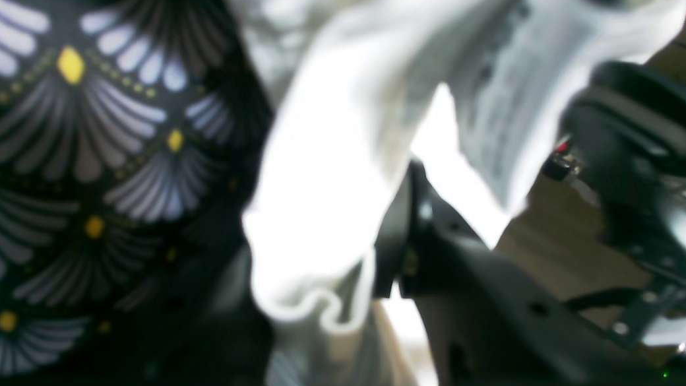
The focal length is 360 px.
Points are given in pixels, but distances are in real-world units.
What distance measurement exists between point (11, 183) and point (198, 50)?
0.046 m

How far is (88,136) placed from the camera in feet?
0.251

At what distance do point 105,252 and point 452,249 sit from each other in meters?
0.086

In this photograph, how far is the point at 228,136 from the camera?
102mm

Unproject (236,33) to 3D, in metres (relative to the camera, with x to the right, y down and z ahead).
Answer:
(-0.025, -0.037, 0.084)

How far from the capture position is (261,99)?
0.339ft

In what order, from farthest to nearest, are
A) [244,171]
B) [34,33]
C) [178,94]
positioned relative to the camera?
[244,171] → [178,94] → [34,33]

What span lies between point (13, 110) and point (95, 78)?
0.048 feet

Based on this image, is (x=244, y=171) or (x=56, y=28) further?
(x=244, y=171)

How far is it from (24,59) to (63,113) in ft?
0.038

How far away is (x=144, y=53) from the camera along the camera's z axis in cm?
7.6

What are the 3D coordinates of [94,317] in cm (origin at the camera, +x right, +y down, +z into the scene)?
(-6.9, 3.5, 10.2)

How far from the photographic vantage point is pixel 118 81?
2.96 inches

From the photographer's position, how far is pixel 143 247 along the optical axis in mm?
101

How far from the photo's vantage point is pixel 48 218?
0.260 ft

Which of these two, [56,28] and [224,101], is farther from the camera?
[224,101]

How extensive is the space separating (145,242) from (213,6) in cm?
6.4

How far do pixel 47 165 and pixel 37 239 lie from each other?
1.8cm

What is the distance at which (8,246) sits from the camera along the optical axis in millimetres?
76

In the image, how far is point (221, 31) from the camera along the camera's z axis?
0.273 feet

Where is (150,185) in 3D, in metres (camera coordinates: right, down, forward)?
(-0.049, -0.002, 0.093)

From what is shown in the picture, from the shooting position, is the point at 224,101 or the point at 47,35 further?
the point at 224,101

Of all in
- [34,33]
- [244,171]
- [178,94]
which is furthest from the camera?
[244,171]
